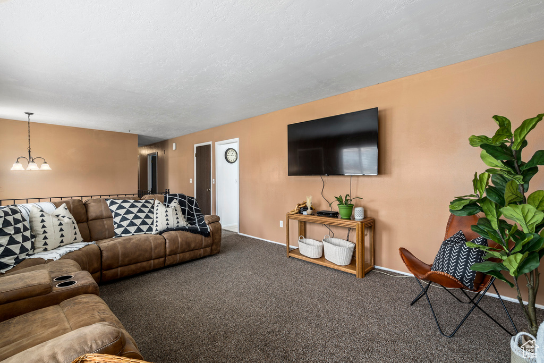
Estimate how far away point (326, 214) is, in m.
3.354
